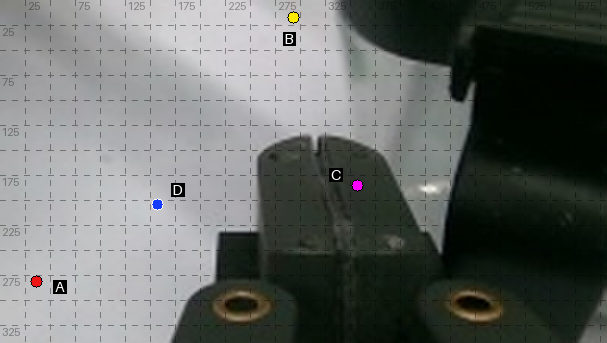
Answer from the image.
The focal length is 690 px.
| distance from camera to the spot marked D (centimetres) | 16.9 |
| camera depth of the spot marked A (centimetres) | 16.1 |
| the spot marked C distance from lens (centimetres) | 9.1 |
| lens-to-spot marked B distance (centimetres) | 19.7 |
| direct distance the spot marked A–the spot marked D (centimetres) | 3.4 |
